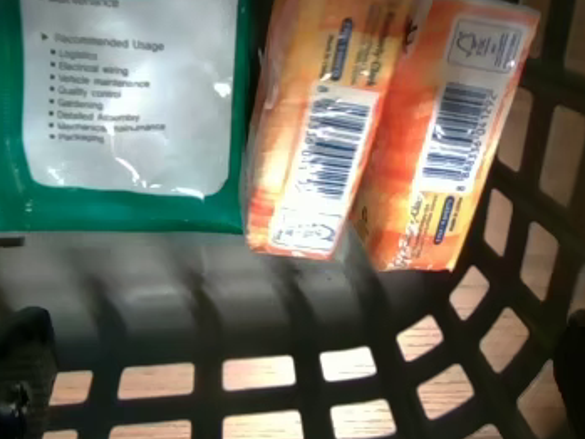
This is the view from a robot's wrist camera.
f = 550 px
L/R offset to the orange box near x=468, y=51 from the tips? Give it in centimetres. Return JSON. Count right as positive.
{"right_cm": 4.1}
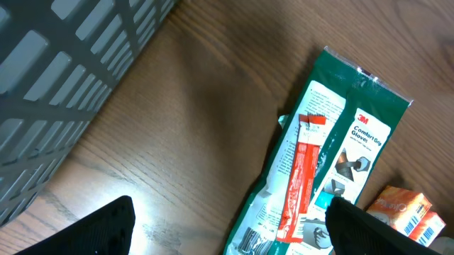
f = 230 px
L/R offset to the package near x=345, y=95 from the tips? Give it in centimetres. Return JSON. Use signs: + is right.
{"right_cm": 14.1}
